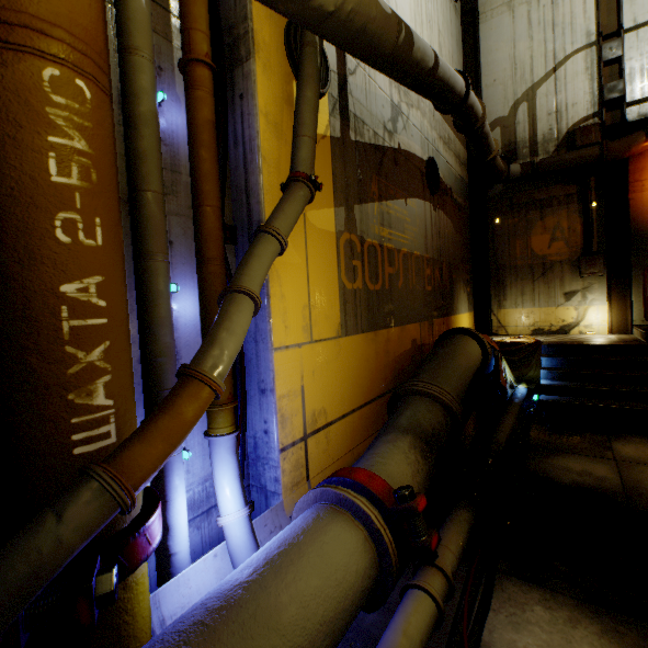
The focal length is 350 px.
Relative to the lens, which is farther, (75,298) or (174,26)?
(174,26)

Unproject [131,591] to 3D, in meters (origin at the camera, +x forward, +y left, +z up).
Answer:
(2.20, 1.18, -1.64)

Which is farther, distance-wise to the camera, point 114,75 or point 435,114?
point 435,114

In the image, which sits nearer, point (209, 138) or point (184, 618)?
point (184, 618)

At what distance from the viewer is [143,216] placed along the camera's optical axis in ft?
8.55

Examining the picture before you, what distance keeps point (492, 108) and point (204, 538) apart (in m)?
13.1

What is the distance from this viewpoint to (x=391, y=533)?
2830 millimetres

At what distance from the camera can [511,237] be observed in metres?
10.7

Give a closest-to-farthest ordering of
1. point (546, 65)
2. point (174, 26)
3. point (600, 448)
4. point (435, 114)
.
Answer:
point (174, 26), point (600, 448), point (435, 114), point (546, 65)

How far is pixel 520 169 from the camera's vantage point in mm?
9613

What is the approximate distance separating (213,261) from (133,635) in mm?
2618

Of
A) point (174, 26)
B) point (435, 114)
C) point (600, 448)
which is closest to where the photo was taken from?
point (174, 26)

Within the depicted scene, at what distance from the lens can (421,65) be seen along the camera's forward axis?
4.06 metres

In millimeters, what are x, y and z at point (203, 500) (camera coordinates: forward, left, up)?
(3433, 1158, -1698)

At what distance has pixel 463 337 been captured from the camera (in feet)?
19.7

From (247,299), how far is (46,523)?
65.3 inches

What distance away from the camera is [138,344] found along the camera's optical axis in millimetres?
2945

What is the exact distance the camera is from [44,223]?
6.11 ft

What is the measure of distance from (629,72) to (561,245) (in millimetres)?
4491

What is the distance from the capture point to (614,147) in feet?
28.0

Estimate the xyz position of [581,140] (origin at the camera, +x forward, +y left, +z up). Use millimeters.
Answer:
(9343, -7015, 4988)

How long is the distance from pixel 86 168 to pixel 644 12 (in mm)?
13455

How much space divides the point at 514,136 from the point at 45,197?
12264 mm
